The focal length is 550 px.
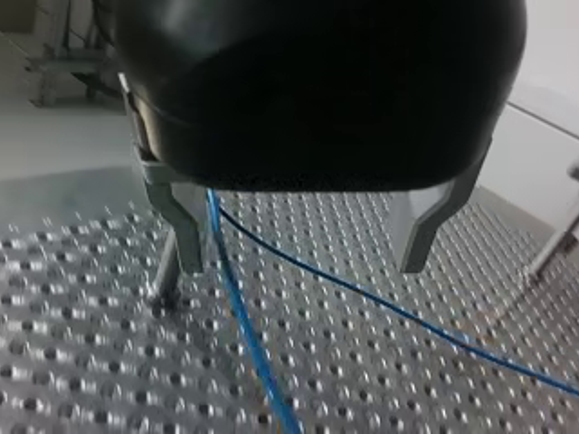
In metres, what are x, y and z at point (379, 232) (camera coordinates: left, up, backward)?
(-0.074, -0.013, -0.459)

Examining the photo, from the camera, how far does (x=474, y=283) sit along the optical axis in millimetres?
441

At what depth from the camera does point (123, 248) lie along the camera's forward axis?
31.9 cm

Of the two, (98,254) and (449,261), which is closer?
(98,254)

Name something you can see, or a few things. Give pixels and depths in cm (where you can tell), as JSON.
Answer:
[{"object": "perforated table", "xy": [8, 360], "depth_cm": 22.7}, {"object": "cable", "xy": [237, 306]}]

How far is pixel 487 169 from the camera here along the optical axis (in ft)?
3.540

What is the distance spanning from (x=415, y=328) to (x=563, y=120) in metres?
0.815

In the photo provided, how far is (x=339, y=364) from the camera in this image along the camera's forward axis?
0.302 metres

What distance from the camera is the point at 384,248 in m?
0.437

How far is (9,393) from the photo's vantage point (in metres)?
0.215

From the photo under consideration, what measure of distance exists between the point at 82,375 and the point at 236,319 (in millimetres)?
92

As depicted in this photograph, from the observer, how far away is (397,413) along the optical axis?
286mm

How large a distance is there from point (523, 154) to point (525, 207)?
0.098m

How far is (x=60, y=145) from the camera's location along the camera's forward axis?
1758 millimetres

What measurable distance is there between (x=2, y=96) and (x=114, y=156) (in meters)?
0.478

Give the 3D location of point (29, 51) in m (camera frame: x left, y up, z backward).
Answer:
(1.100, 0.701, -2.308)

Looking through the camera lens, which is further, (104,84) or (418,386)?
(104,84)
